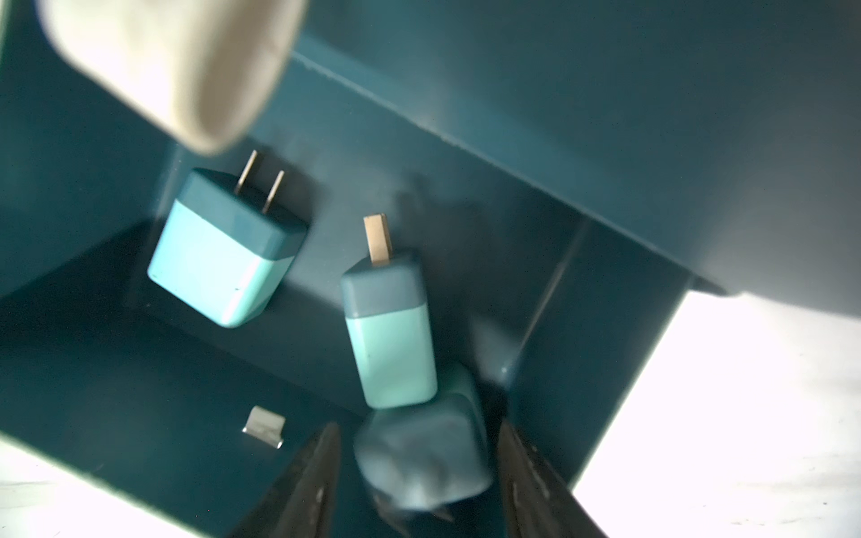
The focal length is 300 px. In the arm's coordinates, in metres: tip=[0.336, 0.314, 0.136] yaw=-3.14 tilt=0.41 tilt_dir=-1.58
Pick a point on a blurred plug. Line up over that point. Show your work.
Blurred plug: at (421, 461)
Going straight down, the gripper lands at: (421, 418)
Error right in the picture: about 0.000 m
Error up in the picture: about -0.013 m
Picture right, in the arm's axes = (cos(yaw), sin(yaw)) = (cos(-3.14), sin(-3.14)) = (-1.000, -0.002)
Picture up, in the arm's axes = (-sin(yaw), cos(yaw)) = (0.002, -1.000)
Move = error right * picture right + error up * picture up = 0.000 * (-1.000, -0.002) + (-0.013) * (0.002, -1.000) = (0.000, 0.013) m
New position = tip + move = (0.336, 0.314) + (0.000, 0.013) = (0.336, 0.327) m
Length of the move = sqrt(0.000^2 + 0.013^2) = 0.013 m
Lined up before moving (within 0.02 m)? 0.013 < 0.02, so yes
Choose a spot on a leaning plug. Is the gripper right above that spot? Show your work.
Leaning plug: at (389, 336)
Going straight down, the gripper lands at: (421, 418)
Error right in the picture: about -0.012 m
Error up in the picture: about 0.028 m
Picture right, in the arm's axes = (cos(yaw), sin(yaw)) = (cos(-3.14), sin(-3.14)) = (-1.000, -0.002)
Picture up, in the arm's axes = (-sin(yaw), cos(yaw)) = (0.002, -1.000)
Move = error right * picture right + error up * picture up = -0.012 * (-1.000, -0.002) + 0.028 * (0.002, -1.000) = (0.012, -0.028) m
New position = tip + move = (0.336, 0.314) + (0.012, -0.028) = (0.348, 0.286) m
Length of the move = sqrt(0.012^2 + (-0.028)^2) = 0.030 m
Lined up (within 0.02 m)? 0.030 >= 0.02, so no
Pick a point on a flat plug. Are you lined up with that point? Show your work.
Flat plug: at (219, 251)
Going straight down, the gripper lands at: (421, 418)
Error right in the picture: about -0.086 m
Error up in the picture: about 0.056 m
Picture right, in the arm's axes = (cos(yaw), sin(yaw)) = (cos(-3.14), sin(-3.14)) = (-1.000, -0.002)
Picture up, in the arm's axes = (-sin(yaw), cos(yaw)) = (0.002, -1.000)
Move = error right * picture right + error up * picture up = -0.086 * (-1.000, -0.002) + 0.056 * (0.002, -1.000) = (0.086, -0.056) m
New position = tip + move = (0.336, 0.314) + (0.086, -0.056) = (0.422, 0.258) m
Length of the move = sqrt(0.086^2 + (-0.056)^2) = 0.103 m
Lined up (within 0.02 m)? 0.103 >= 0.02, so no
